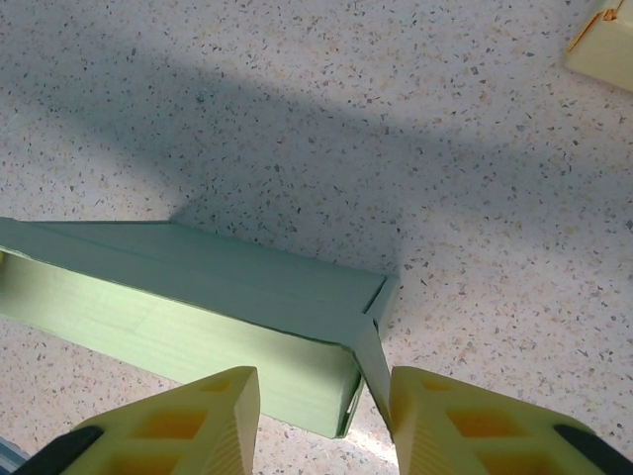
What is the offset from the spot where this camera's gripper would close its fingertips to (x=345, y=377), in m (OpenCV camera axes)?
(0.007, 0.007, 0.026)

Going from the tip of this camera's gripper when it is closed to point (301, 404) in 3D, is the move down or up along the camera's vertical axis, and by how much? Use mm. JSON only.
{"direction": "down", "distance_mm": 18}

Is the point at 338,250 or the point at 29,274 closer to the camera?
the point at 29,274

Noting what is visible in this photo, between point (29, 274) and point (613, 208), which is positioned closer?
point (29, 274)

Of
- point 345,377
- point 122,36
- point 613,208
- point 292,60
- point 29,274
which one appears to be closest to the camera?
point 345,377

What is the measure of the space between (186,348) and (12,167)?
0.259 metres

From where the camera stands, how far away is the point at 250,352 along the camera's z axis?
12.6 cm

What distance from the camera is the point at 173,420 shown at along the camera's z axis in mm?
72

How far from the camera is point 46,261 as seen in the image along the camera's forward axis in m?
0.122

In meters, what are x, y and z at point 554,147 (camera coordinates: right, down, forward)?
(0.123, -0.049, 0.200)

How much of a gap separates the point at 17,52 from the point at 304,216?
26.0 cm

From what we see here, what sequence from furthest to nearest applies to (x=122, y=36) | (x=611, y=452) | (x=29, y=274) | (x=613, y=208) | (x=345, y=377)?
(x=122, y=36), (x=613, y=208), (x=29, y=274), (x=345, y=377), (x=611, y=452)

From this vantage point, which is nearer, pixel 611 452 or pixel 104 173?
pixel 611 452

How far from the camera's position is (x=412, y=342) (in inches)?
8.48

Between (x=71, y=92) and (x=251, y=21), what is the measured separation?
144 millimetres

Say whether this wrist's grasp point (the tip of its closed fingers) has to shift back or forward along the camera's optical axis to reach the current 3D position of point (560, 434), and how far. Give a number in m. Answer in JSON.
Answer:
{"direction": "back", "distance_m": 0.033}

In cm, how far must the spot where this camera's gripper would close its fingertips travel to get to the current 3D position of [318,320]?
1.7

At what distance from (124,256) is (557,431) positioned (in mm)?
130

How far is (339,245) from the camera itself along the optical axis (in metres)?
0.227

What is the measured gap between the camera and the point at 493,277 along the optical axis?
206 mm

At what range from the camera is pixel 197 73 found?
252 millimetres

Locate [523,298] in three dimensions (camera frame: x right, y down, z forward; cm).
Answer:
(10.8, 3.0, 20.2)

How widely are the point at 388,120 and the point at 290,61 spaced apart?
0.072 meters

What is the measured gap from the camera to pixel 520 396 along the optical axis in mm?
201

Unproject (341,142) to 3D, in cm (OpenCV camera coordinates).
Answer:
(1.4, -5.8, 22.8)

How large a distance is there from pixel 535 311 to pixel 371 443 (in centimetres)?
11.6

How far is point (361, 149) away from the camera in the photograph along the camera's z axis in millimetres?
225
